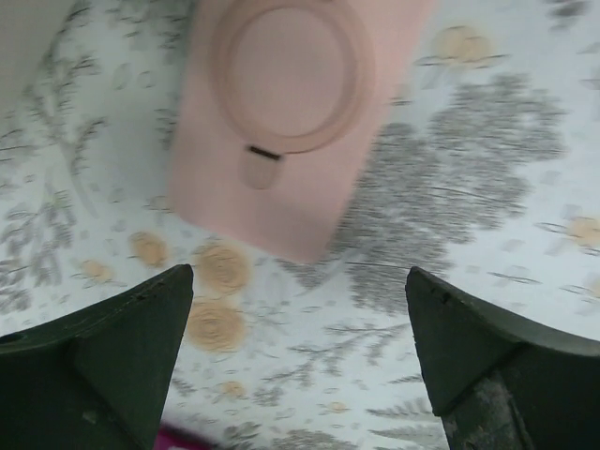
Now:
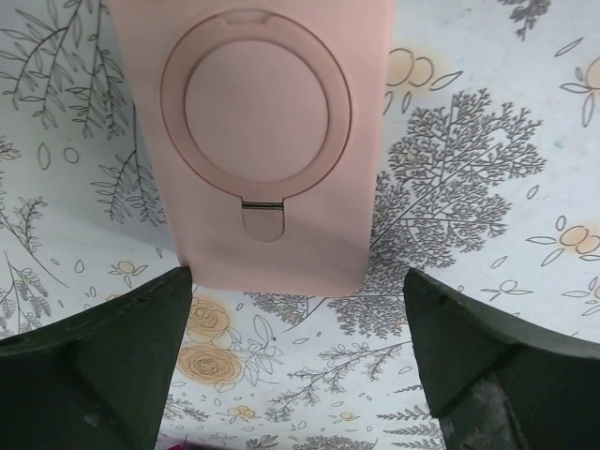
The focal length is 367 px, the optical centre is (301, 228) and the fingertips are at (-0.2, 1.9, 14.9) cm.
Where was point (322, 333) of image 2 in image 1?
[333, 302]
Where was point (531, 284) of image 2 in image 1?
[536, 273]
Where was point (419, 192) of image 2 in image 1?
[453, 163]
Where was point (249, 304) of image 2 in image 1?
[269, 260]
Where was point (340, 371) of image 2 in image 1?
[341, 350]
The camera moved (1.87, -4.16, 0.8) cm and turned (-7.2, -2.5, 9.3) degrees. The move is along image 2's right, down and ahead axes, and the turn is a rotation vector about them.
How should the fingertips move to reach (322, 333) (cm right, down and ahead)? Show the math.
Same point in image 1: (333, 302)
Lens distortion: small
With the camera's turn undone = (333, 302) rotated by (7.2, 2.5, -9.3) degrees = (356, 248)
Shift in y = 248 − 333 = -85 px
Pixels from centre = 248 − 228 = 20 px
Depth = (focal length × move down − pixels from centre × move ahead) / shift = (367 × (-4.16) − 20 × 0.8) / (-85) = (-1526.72 − 16) / (-85) = -1542.72 / (-85) = 18.1 cm
Right of the camera = (x − centre x) × depth / focal length = (322 − 301) × 18.1 / 367 = 1.0 cm
Down from the camera = (y − centre y) × depth / focal length = (333 − 228) × 18.1 / 367 = 5.2 cm
Offset = (right, down, depth) − fingertips = (1.0, 5.2, 18.1) − (-0.2, 1.9, 14.9) = (1.2, 3.3, 3.2) cm
Between the fingers? no
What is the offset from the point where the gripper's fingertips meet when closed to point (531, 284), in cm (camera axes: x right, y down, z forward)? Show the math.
Same point in image 1: (536, 273)
Lens distortion: small
With the camera's turn undone = (536, 273) rotated by (7.2, 2.5, -9.3) degrees = (560, 187)
Shift in y = 187 − 284 = -97 px
Pixels from centre = 187 − 228 = -41 px
Depth = (focal length × move down − pixels from centre × move ahead) / shift = (367 × (-4.16) − (-41) × 0.8) / (-97) = (-1526.72 − (-32.8)) / (-97) = -1493.92 / (-97) = 15.4 cm
Right of the camera = (x − centre x) × depth / focal length = (531 − 301) × 15.4 / 367 = 9.7 cm
Down from the camera = (y − centre y) × depth / focal length = (284 − 228) × 15.4 / 367 = 2.3 cm
Offset = (right, down, depth) − fingertips = (9.7, 2.3, 15.4) − (-0.2, 1.9, 14.9) = (9.9, 0.4, 0.5) cm
Between the fingers? no
